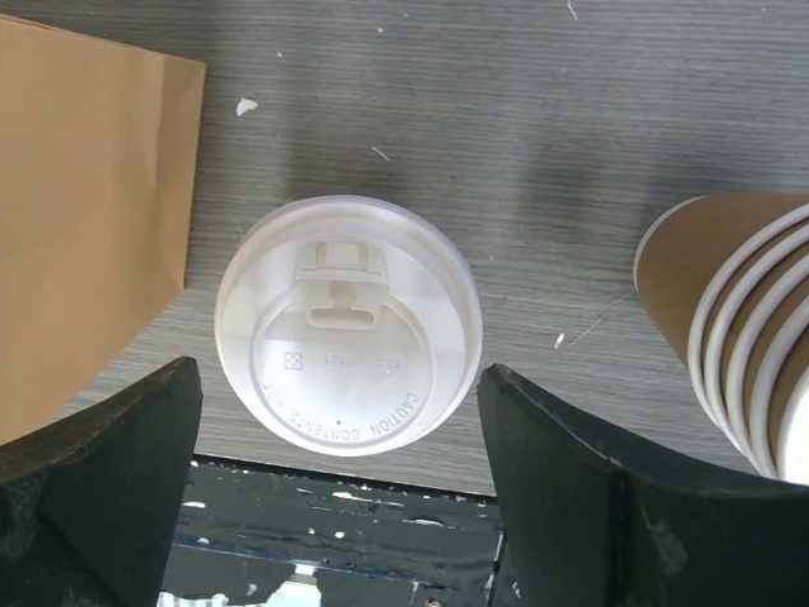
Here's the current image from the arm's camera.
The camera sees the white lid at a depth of 17.1 cm.
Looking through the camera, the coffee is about 12.3 cm away.
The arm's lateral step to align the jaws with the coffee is 10.4 cm right.
